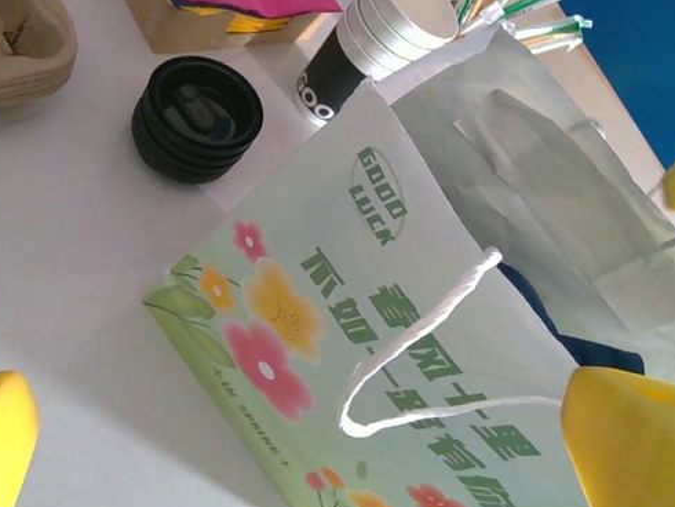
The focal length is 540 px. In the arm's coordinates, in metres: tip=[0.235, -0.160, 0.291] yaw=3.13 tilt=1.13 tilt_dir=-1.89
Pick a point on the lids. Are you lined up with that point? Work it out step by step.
Lids: pixel (197, 117)
Where the gripper would land if it went straight down: (25, 504)
Offset right in the picture ≈ 0.052 m
Offset up in the picture ≈ 0.257 m
Picture right, in the arm's axes = (cos(yaw), sin(yaw)) = (cos(3.13), sin(3.13)) = (-1.000, 0.012)
Picture up, in the arm's axes = (-sin(yaw), cos(yaw)) = (-0.012, -1.000)
Move = offset right * picture right + offset up * picture up = 0.052 * (-1.000, 0.012) + 0.257 * (-0.012, -1.000) = (-0.055, -0.256) m
Goal = tip + move = (0.235, -0.160) + (-0.055, -0.256) = (0.180, -0.416) m
Length of the move = sqrt((-0.055)^2 + (-0.256)^2) = 0.262 m
Lined up (within 0.02 m)? 0.262 >= 0.02, so no
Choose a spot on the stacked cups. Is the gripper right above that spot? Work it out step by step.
Stacked cups: pixel (391, 32)
Where the gripper would land if it went straight down: (25, 504)
Offset right in the picture ≈ 0.175 m
Offset up in the picture ≈ 0.336 m
Picture right, in the arm's axes = (cos(yaw), sin(yaw)) = (cos(3.13), sin(3.13)) = (-1.000, 0.012)
Picture up, in the arm's axes = (-sin(yaw), cos(yaw)) = (-0.012, -1.000)
Move = offset right * picture right + offset up * picture up = 0.175 * (-1.000, 0.012) + 0.336 * (-0.012, -1.000) = (-0.179, -0.334) m
Goal = tip + move = (0.235, -0.160) + (-0.179, -0.334) = (0.056, -0.494) m
Length of the move = sqrt((-0.179)^2 + (-0.334)^2) = 0.379 m
Lined up (within 0.02 m)? 0.379 >= 0.02, so no
